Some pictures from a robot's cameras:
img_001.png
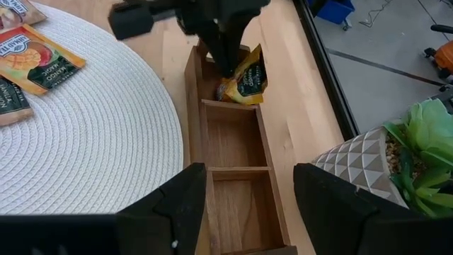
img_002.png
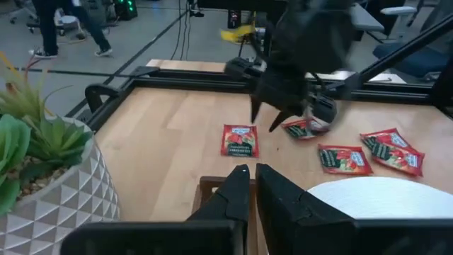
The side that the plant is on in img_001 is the right.
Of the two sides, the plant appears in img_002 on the left.
